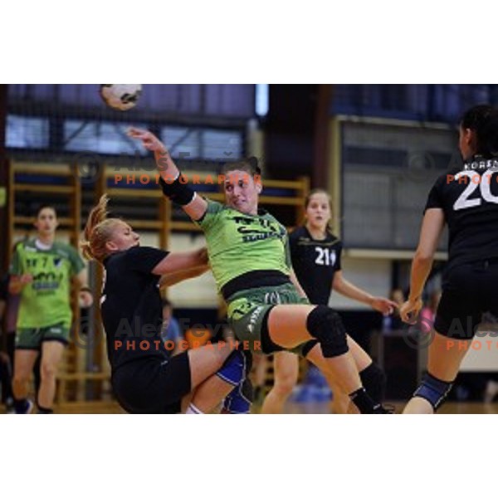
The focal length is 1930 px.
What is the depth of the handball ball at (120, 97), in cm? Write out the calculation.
Edge pixels: (100, 93), (141, 93)
True size ~ 25.3 cm
Size in pixels = 141 - 100 = 41 px
Depth = focal length * true size / size in pixels = 1930 * 25.3 / 41 = 1191.0 cm
